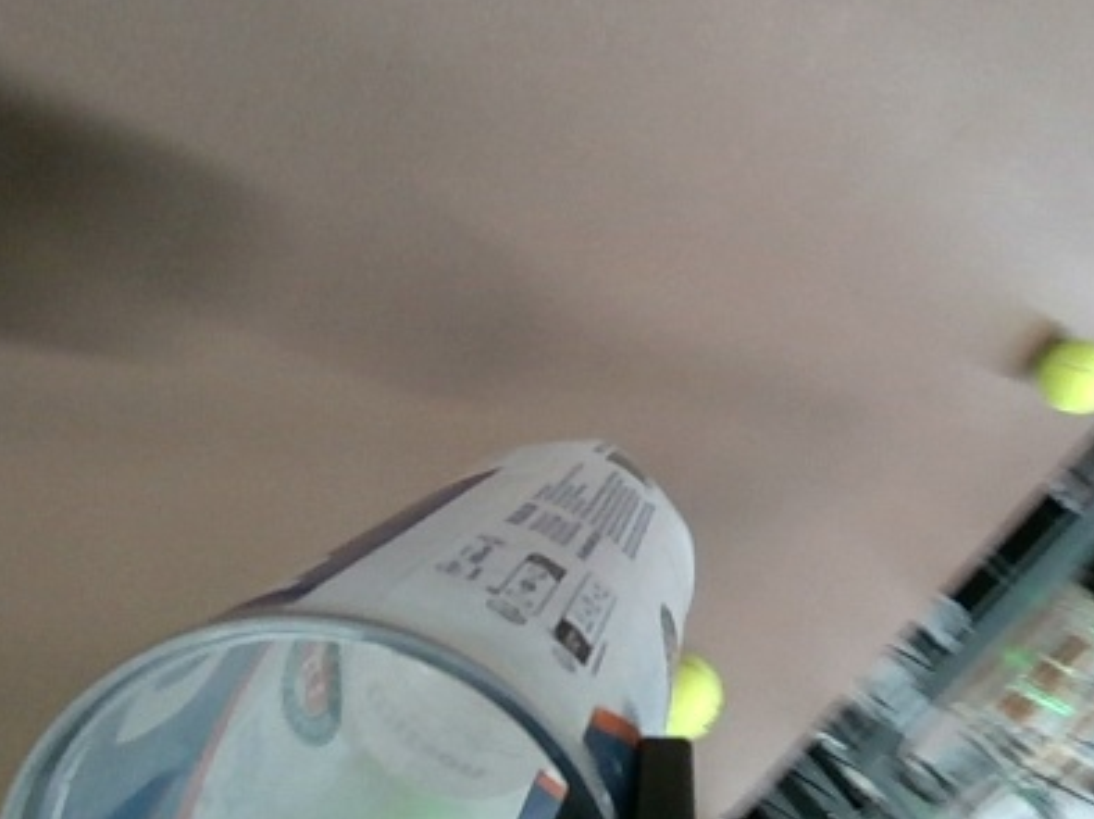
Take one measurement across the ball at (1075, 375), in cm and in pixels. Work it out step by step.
Physical size ~ 6.6 cm
Endpoints: (1075, 340), (1075, 415)
Size in pixels = 415 - 340 = 75 px
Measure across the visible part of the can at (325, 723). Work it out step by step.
Physical size ~ 7.4 cm
Endpoints: (65, 715), (639, 734)
Size in pixels = sqrt((639 - 65)**2 + (734 - 715)**2) = 574 px
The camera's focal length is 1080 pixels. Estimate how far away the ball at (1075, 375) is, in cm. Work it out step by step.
Depth = focal length * physical size / size in pixels = 1080 * 6.6 / 75 = 95.0 cm
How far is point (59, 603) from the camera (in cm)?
42.7
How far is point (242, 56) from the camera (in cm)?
32.3
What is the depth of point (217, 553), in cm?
46.4
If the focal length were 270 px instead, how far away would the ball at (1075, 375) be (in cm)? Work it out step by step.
Depth = focal length * physical size / size in pixels = 270 * 6.6 / 75 = 23.8 cm
